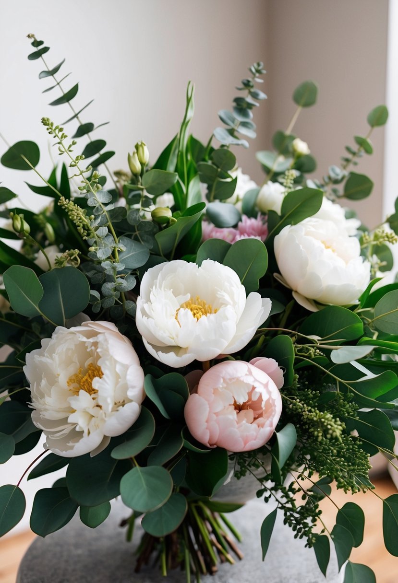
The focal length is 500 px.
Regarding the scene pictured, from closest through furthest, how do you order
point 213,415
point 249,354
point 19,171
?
point 213,415 < point 249,354 < point 19,171

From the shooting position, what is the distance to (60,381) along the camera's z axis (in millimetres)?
382

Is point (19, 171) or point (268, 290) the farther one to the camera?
point (19, 171)

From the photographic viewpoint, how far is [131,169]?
49 centimetres

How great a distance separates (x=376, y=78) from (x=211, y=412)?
838 millimetres

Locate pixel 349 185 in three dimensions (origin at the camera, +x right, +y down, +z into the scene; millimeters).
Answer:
(209, -148, 692)

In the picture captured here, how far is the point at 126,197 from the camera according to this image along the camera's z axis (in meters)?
0.54

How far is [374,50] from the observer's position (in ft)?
3.11

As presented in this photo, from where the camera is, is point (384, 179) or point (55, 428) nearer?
point (55, 428)

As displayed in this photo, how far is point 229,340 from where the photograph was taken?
0.37 metres

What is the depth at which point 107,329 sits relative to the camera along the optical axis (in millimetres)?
386

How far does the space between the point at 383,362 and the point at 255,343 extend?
0.37 feet

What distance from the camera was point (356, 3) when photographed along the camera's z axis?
0.97m

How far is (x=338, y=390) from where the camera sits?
0.41m

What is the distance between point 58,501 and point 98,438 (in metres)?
0.09

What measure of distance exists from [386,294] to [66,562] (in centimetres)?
50

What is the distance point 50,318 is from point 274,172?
1.49ft

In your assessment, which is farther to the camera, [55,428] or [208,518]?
[208,518]

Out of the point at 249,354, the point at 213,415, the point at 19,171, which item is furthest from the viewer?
the point at 19,171

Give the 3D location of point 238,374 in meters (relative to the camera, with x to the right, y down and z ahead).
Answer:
(0.03, 0.06, 0.37)

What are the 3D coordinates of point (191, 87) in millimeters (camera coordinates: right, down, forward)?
(-8, -221, 537)

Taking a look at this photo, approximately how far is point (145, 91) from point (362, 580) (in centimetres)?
87

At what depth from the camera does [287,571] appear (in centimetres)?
58
